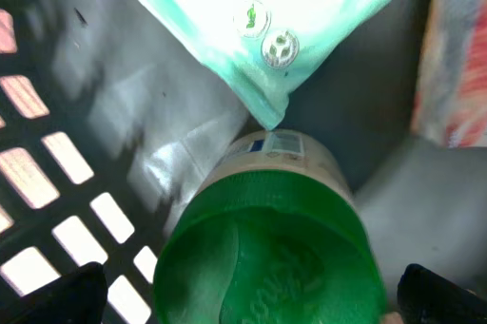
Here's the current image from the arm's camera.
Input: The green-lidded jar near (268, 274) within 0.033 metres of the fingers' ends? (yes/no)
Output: Yes.
